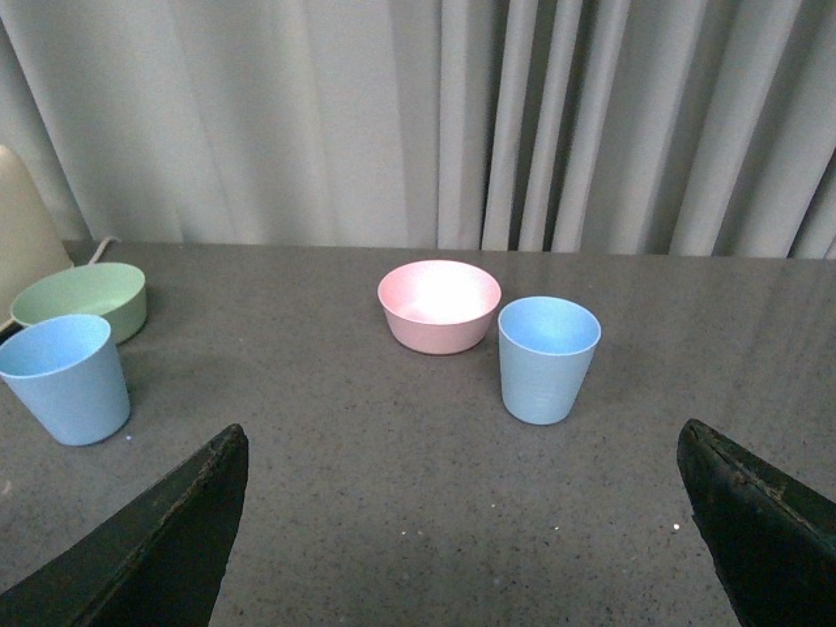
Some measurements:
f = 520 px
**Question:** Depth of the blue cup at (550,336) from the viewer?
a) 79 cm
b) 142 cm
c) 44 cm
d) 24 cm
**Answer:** c

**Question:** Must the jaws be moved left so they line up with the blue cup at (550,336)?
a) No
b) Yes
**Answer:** a

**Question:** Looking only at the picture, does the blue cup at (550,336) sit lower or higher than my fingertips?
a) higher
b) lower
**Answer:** a

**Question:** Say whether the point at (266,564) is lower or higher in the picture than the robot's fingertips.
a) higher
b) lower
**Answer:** b

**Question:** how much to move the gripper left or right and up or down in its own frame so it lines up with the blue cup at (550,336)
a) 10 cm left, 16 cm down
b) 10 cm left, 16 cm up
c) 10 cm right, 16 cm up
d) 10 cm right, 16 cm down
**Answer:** d

